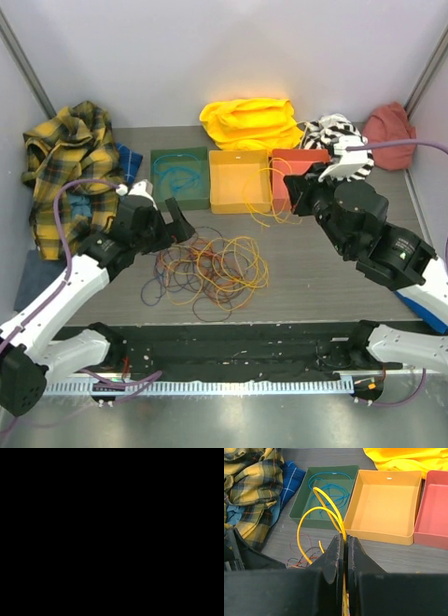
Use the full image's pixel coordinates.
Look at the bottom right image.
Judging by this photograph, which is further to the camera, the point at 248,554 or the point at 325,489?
the point at 325,489

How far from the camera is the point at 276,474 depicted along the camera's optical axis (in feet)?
2.268

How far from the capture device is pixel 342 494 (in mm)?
660

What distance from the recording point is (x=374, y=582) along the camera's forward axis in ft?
0.110

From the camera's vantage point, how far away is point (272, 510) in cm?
68.2

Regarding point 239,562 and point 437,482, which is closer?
point 239,562

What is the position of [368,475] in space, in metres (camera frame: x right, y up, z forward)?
(0.098, 0.172, 0.600)

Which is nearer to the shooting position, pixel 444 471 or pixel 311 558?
pixel 444 471

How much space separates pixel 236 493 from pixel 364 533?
0.412 metres

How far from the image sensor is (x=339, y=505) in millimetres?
642

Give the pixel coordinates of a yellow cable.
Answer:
[335, 505]

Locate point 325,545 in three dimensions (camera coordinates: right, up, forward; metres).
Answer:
(-0.030, -0.038, 0.598)

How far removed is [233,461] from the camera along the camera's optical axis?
64.7 cm

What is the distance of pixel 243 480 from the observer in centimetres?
63.7

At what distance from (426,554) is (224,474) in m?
0.615

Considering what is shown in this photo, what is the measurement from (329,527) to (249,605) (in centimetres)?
57.2

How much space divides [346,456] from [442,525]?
426 mm

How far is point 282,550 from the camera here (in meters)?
0.643
